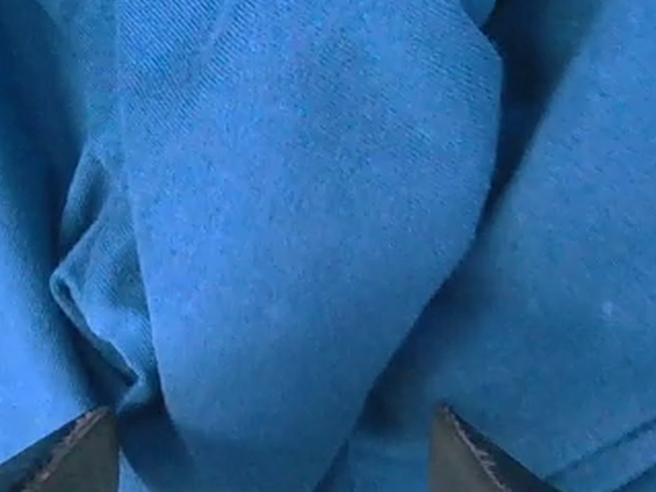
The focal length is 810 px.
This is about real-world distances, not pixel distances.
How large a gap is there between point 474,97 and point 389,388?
5.5cm

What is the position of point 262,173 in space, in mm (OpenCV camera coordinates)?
(-10, -11, 124)

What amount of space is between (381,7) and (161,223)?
1.91 inches

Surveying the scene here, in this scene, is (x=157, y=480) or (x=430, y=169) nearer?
(x=430, y=169)

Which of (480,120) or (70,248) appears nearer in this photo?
(480,120)

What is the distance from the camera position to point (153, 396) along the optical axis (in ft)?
0.480

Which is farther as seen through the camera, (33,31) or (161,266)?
(33,31)

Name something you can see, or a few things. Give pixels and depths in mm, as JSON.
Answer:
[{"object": "blue t-shirt", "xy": [303, 147], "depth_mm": 122}]

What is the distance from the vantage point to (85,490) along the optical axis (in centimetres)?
12.0

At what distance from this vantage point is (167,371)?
0.136m

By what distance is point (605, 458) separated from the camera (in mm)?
137

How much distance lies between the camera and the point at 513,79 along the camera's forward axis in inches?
5.20

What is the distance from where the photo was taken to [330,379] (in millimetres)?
132

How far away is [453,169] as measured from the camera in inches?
4.74

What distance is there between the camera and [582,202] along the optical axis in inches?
4.76

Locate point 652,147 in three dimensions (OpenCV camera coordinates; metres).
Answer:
(0.045, -0.014, 0.116)

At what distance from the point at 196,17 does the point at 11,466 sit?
0.073m
